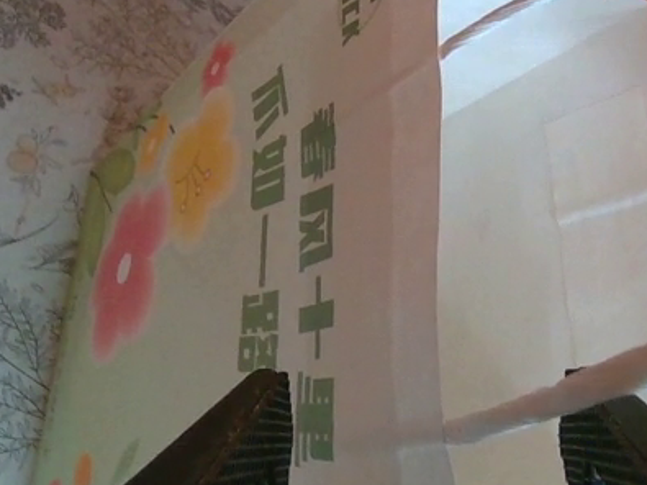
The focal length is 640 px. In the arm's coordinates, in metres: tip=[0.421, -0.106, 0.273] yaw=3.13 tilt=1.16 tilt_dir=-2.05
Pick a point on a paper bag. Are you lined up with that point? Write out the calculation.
Paper bag: at (330, 210)
Spot straight below the gripper: (428, 397)
Error right in the image ≈ 0.009 m, after correcting for the viewing angle (in raw pixels, the point is left of the landing spot)
Error up in the image ≈ 0.049 m
Image right, in the arm's axes = (cos(yaw), sin(yaw)) = (cos(3.13), sin(3.13)) = (-1.000, 0.012)
Image up, in the arm's axes = (-sin(yaw), cos(yaw)) = (-0.012, -1.000)
Move = error right × image right + error up × image up = 0.009 × (-1.000, 0.012) + 0.049 × (-0.012, -1.000) = (-0.010, -0.049) m
Target = tip + move = (0.421, -0.106) + (-0.010, -0.049) = (0.411, -0.155) m
Length of the move = √((-0.010)² + (-0.049)²) = 0.050 m
Lined up (within 0.02 m)? 0.050 ≥ 0.02, so no
